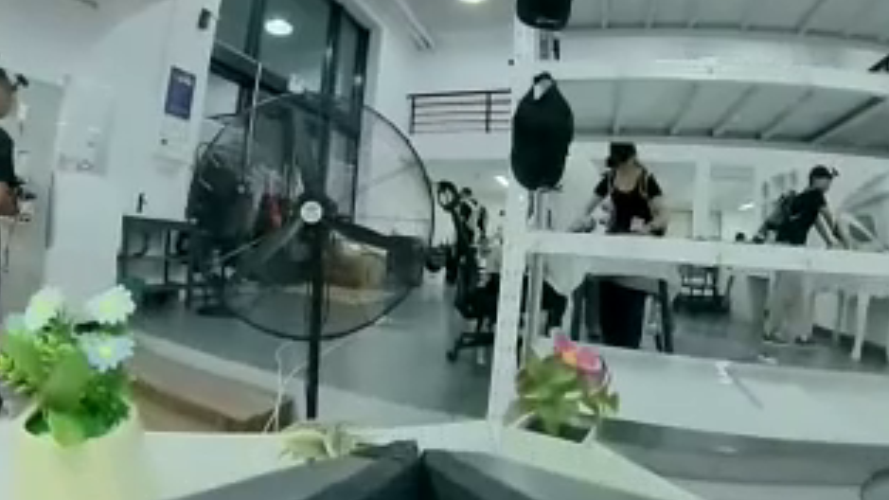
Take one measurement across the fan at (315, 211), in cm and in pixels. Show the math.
Physical size ≈ 78.6 cm
Opposite edges: (234, 313), (388, 120)
Size in pixels = √((388 − 234)² + (313 − 120)²) = 247 px
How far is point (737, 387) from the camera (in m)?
1.00
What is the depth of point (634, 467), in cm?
42.4
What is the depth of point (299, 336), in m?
1.33
